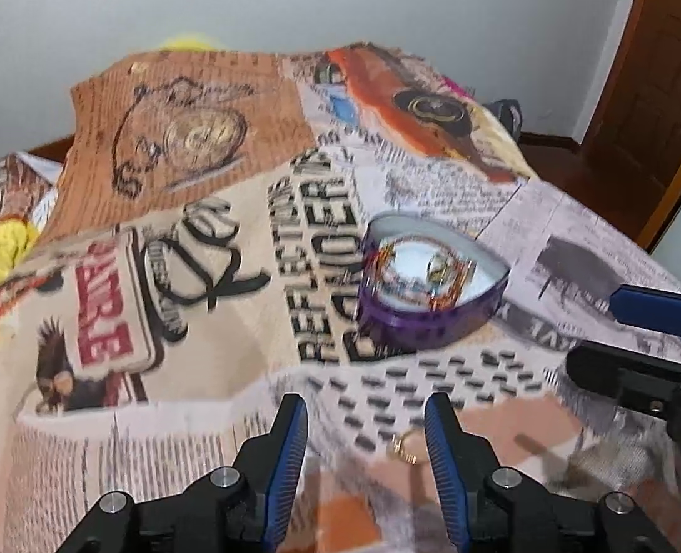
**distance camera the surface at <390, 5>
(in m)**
1.21 m

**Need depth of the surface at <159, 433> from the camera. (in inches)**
7 in

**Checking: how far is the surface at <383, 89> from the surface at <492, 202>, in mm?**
456 mm

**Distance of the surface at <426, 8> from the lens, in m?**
1.24 m

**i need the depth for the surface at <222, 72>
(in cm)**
57 cm

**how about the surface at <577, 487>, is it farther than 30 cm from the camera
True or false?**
False

